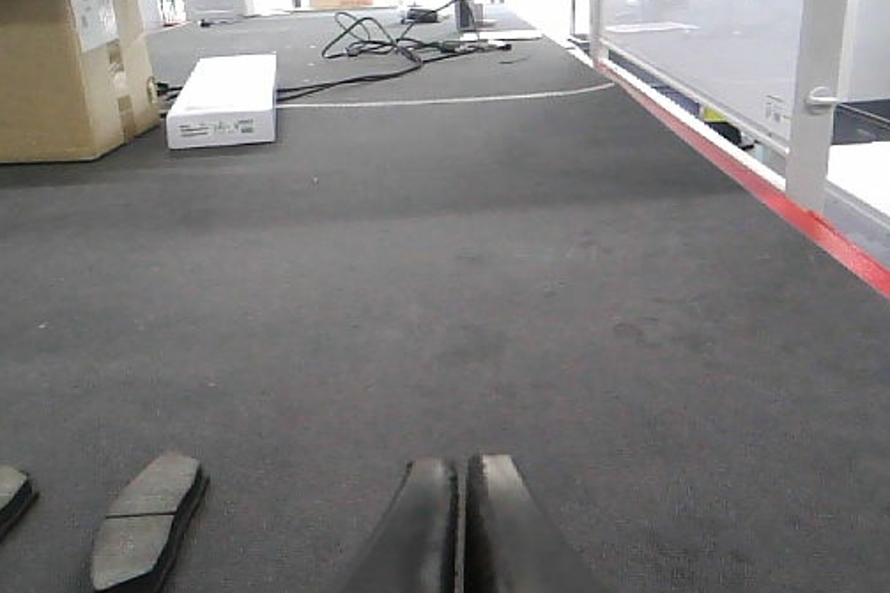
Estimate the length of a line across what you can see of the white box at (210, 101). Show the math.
True size ≈ 14.0 cm
Endpoints: (175, 104), (274, 98)
Size in pixels = √((274 − 175)² + (104 − 98)²) = 99 px
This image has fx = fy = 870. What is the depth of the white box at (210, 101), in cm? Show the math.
Distance from the camera = focal length × true size ÷ size in pixels = 870 × 14.0 ÷ 99 = 123.0 cm
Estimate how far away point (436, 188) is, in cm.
96.7
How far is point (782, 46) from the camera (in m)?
0.938
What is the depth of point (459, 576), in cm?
10.9
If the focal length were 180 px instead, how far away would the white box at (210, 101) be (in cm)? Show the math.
Distance from the camera = focal length × true size ÷ size in pixels = 180 × 14.0 ÷ 99 = 25.5 cm
